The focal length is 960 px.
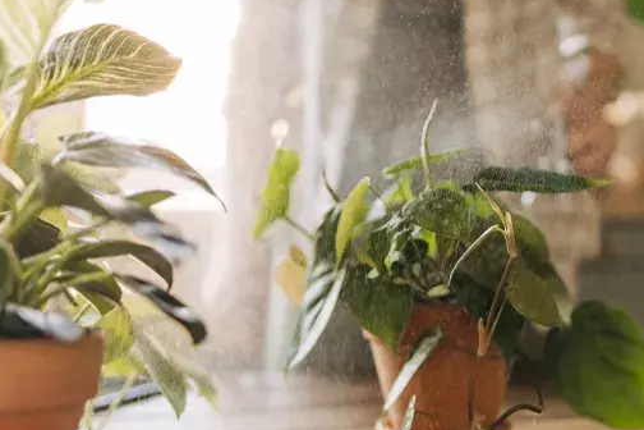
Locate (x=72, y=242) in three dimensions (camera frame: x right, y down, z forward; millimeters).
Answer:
(-168, 19, 681)

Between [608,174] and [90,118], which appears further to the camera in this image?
[608,174]

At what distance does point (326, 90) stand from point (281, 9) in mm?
119

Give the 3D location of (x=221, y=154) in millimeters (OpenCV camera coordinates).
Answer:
(-125, -77, 1247)

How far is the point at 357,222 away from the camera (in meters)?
0.88

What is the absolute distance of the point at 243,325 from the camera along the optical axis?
1.25m

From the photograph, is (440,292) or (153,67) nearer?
(153,67)

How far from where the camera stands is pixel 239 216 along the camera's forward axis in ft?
4.12

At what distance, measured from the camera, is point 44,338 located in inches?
24.4

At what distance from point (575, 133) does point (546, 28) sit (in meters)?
0.15

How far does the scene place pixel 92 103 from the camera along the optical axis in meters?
1.17

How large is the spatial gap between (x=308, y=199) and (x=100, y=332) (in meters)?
0.64

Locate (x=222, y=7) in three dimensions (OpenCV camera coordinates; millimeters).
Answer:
(-124, -264, 1250)

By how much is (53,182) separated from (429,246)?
1.31 feet

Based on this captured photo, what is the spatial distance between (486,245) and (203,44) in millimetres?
521

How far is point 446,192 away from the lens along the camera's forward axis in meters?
0.83

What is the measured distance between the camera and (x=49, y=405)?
0.61m

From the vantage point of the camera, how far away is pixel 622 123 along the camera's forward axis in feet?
5.98

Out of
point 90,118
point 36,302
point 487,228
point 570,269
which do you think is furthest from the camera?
point 570,269

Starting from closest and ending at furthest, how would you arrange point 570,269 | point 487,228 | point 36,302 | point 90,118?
point 36,302 → point 487,228 → point 90,118 → point 570,269

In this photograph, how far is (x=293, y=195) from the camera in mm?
1286

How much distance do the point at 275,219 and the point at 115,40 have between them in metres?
0.31

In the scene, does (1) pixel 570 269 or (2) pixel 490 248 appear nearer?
(2) pixel 490 248
